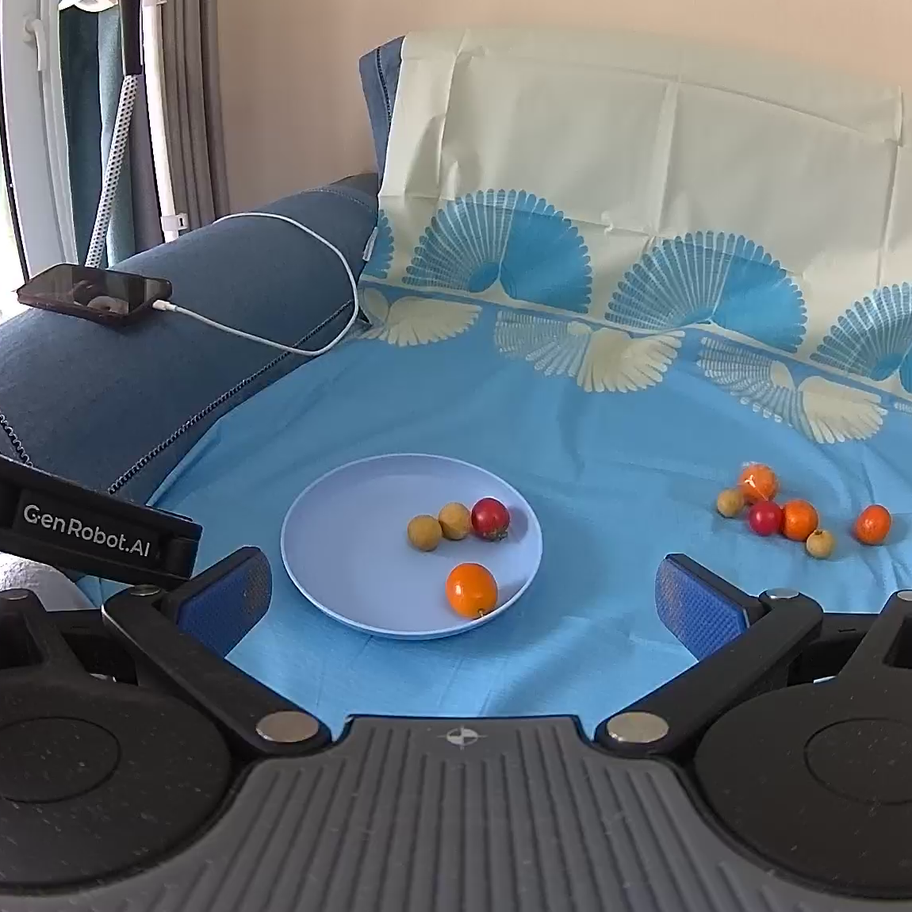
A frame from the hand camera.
<question>For a loop over y counting up from 0 in top-left-origin pixel coordinates, which is reached first, the red fruit at (490, 519) or the phone at (111, 297)?</question>
<answer>The phone.</answer>
<question>If the orange at (798, 512) were moved slightly rightward in the frame, would it get farther from the phone at (111, 297) in the image?</question>
<answer>Yes.</answer>
<question>If y increases upward from the bottom of the image, is the y of the phone at (111, 297) minus the y of the orange at (798, 512) negative or positive?</question>
<answer>Positive.</answer>
<question>If the red fruit at (490, 519) tows the orange at (798, 512) behind it, which way is the pair heading in the image, right or left?</question>
<answer>Left.</answer>
<question>If we keep only the pixel columns to the left of the phone at (111, 297)'s center, is the red fruit at (490, 519)'s center kept?</question>
<answer>No.</answer>
